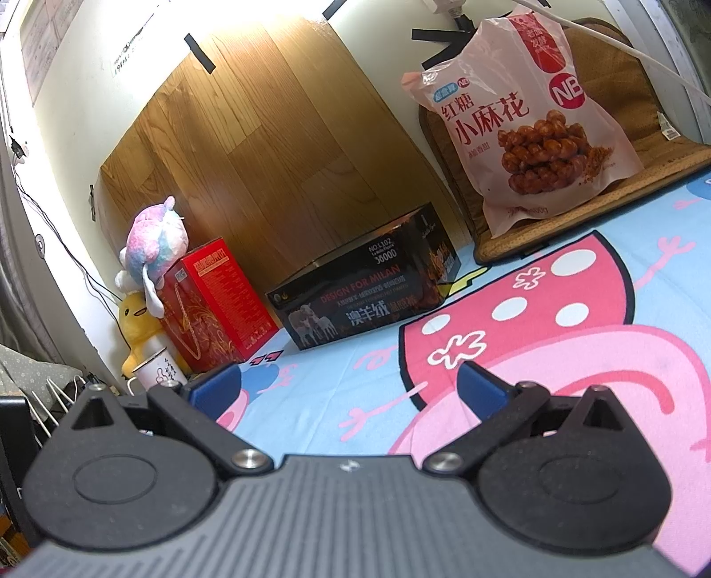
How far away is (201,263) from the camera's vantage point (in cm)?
50.2

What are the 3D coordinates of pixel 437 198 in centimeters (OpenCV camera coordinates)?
(13.0, -12.5, 45.1)

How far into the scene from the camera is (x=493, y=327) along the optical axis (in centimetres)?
21.6

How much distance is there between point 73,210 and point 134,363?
57.0 centimetres

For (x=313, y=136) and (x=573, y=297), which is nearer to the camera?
(x=573, y=297)

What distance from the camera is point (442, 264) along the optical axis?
335mm

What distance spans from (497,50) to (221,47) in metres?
0.447

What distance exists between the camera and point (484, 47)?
0.940 feet

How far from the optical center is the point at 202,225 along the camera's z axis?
1.977 ft

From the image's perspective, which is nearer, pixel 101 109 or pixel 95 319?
pixel 101 109

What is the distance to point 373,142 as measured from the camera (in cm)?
43.0

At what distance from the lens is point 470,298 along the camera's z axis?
0.924ft

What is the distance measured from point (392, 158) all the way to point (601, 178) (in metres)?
0.279

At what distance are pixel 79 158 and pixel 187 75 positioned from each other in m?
0.479

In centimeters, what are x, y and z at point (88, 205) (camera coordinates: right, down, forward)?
(-72.5, -22.5, 70.1)

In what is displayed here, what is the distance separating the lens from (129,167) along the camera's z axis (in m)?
0.595

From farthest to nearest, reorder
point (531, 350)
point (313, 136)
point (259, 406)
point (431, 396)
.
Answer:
point (313, 136) → point (259, 406) → point (431, 396) → point (531, 350)

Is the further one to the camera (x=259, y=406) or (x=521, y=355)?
(x=259, y=406)

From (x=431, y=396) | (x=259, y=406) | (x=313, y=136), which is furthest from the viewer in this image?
(x=313, y=136)

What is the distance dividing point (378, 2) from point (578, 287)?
46.3 centimetres

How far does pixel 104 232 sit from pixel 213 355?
1.725ft

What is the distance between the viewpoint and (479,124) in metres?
0.322

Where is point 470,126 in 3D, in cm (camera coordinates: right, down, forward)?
(14.2, -18.2, 33.0)
